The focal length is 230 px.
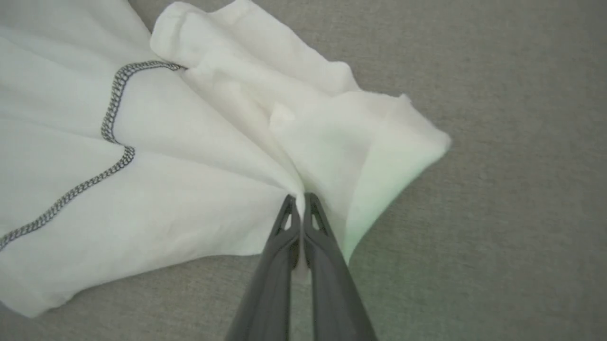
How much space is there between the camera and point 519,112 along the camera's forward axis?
16.6cm

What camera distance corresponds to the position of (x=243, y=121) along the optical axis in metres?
0.155

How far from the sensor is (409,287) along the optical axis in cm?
13.1

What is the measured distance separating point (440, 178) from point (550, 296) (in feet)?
0.295

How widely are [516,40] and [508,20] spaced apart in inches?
1.00

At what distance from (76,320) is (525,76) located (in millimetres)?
357

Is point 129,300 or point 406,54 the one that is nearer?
point 129,300

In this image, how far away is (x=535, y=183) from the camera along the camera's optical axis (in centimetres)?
14.8

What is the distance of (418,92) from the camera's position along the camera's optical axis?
172 millimetres

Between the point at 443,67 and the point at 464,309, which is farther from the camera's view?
the point at 443,67

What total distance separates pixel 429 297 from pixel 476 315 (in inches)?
1.06

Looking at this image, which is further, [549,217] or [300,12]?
[300,12]

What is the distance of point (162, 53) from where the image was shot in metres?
0.175

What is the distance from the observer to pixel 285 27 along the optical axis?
189 mm

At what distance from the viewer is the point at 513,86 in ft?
0.570

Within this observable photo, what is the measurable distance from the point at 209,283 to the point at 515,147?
0.218 metres

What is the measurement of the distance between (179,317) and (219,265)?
3.6cm

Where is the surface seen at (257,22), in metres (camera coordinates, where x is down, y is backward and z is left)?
(-0.122, -0.192, 0.037)

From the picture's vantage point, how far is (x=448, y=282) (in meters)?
0.131

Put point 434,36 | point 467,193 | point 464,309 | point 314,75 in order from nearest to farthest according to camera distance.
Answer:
point 464,309 < point 467,193 < point 314,75 < point 434,36

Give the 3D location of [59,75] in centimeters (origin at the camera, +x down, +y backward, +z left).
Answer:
(-7.8, -18.2, 20.1)

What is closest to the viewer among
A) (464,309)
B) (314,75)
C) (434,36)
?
(464,309)

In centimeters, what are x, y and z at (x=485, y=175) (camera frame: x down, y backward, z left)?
(0.4, -15.0, -12.0)
